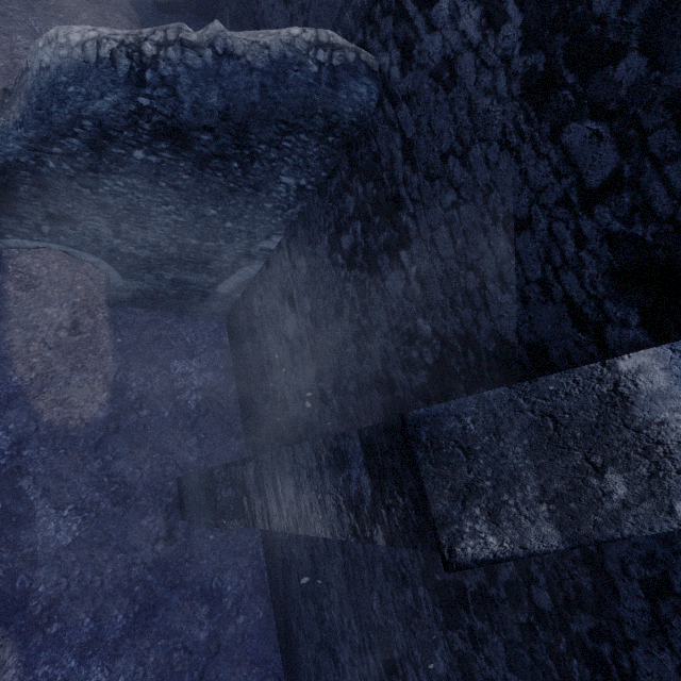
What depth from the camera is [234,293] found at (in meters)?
5.79

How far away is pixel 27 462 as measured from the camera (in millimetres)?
4262

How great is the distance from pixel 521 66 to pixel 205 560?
21.2 ft

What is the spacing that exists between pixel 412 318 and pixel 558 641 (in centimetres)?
229

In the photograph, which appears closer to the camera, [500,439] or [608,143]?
[500,439]

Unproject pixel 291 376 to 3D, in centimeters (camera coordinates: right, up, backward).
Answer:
(-66, -48, -456)

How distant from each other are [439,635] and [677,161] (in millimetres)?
3534

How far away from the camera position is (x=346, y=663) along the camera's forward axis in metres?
3.77

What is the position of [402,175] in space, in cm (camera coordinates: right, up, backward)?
(54, 143, -294)

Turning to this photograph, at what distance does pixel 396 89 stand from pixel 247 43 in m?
1.29

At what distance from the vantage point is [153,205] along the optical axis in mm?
3746

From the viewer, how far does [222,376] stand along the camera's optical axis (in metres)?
6.07

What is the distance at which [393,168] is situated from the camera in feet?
9.91

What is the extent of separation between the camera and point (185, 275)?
5066 mm

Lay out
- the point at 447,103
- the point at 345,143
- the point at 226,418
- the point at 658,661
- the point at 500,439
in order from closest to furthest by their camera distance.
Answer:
1. the point at 500,439
2. the point at 658,661
3. the point at 447,103
4. the point at 345,143
5. the point at 226,418

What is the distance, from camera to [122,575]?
4387 millimetres

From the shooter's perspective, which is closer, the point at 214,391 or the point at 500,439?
the point at 500,439

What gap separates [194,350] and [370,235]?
4084 mm

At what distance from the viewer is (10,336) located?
4605 mm

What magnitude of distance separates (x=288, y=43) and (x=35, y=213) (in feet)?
10.1

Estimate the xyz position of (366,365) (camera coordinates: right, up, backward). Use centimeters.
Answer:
(26, -25, -337)

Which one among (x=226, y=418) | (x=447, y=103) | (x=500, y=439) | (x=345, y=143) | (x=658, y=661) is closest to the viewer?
(x=500, y=439)

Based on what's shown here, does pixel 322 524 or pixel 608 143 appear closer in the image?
pixel 608 143
